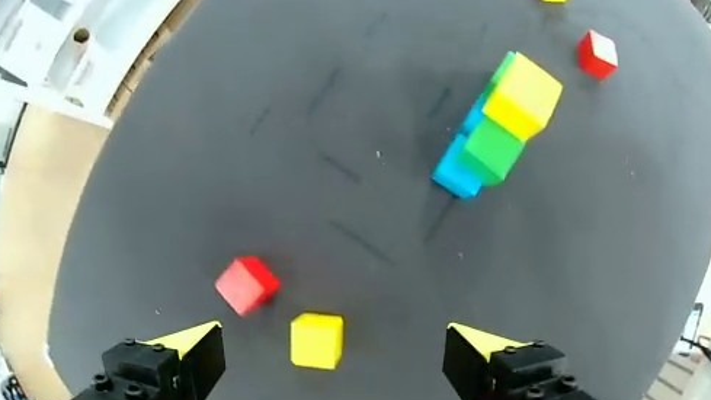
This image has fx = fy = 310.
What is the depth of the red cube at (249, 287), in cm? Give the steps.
Actual span ~ 3.7 cm
Opposite edges: (228, 266), (264, 302)
Span in the image = sqrt((264 - 228)**2 + (302 - 266)**2) = 51 px
Depth = focal length * actual span / span in the image = 310 * 3.7 / 51 = 22.5 cm
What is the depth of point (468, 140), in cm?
15.3
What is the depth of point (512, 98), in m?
0.12
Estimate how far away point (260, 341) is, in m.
0.23
